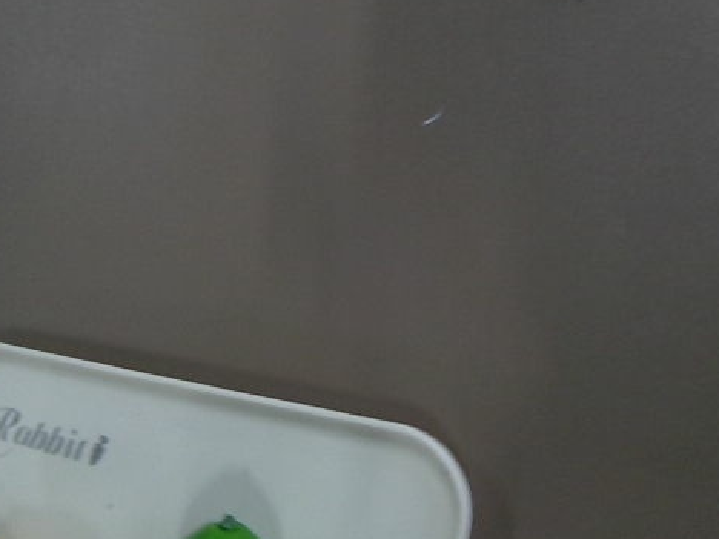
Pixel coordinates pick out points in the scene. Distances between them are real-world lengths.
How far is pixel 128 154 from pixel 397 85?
148mm

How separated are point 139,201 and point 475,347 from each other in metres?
0.189

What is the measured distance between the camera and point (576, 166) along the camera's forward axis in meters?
0.291

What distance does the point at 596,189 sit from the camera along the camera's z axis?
0.941 ft

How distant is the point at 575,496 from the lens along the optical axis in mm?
277

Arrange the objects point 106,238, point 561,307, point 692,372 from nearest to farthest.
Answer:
point 692,372 → point 561,307 → point 106,238

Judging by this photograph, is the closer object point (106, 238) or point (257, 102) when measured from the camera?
point (257, 102)

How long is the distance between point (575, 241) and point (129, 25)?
259mm

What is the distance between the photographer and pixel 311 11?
344 millimetres

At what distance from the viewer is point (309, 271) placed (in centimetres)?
32.9

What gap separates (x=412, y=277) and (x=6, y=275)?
0.759 feet

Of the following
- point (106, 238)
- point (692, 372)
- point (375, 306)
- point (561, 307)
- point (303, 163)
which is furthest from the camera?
point (106, 238)

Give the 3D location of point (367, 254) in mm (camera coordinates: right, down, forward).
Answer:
(4, -7, 320)

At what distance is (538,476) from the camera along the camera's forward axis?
0.283 metres

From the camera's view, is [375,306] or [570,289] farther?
[375,306]

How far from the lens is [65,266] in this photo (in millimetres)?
380

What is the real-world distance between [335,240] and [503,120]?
3.58 inches

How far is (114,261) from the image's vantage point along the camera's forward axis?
1.210 ft

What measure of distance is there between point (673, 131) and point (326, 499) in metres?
0.212

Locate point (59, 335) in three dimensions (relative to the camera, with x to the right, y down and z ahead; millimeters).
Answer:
(-158, 35, 376)

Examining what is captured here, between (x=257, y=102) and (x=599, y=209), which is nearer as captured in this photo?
(x=599, y=209)

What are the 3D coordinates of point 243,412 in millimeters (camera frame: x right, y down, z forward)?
(-54, 67, 332)

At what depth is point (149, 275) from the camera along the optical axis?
1.182 feet
